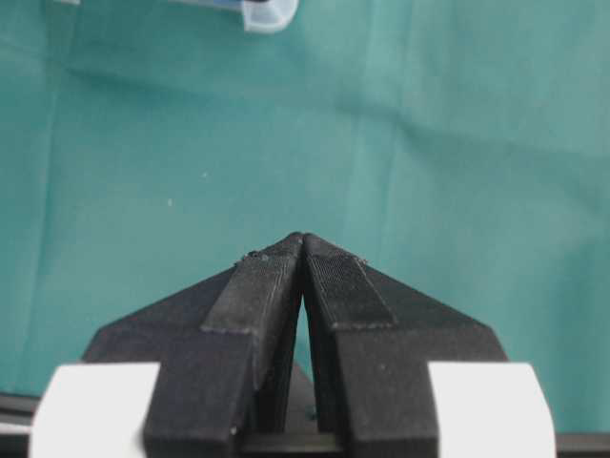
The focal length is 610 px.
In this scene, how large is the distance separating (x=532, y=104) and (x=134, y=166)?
310mm

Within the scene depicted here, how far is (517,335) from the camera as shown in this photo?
47.4 cm

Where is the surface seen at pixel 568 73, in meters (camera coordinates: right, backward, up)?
(0.218, -0.479, 0.120)

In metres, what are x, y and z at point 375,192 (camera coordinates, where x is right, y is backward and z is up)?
(0.061, -0.461, 0.025)

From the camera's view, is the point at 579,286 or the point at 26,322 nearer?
the point at 26,322

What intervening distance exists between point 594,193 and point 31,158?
16.94 inches

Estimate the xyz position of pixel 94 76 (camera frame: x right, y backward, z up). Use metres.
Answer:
(-0.145, -0.439, 0.108)

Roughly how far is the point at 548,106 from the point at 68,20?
0.371 m

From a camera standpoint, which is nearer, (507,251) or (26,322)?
(26,322)

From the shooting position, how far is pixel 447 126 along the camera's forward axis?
0.468 m

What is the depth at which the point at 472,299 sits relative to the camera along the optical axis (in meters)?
0.470

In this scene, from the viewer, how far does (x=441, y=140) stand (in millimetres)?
467

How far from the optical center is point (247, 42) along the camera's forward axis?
0.451m

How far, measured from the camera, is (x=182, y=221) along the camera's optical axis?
446 mm

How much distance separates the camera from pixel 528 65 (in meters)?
0.475

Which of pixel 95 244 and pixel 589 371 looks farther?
pixel 589 371

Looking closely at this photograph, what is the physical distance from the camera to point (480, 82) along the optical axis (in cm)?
47.1

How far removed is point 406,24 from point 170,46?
180 millimetres

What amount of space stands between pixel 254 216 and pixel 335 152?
78mm

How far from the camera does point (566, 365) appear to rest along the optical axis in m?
0.479

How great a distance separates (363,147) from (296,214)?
0.072m
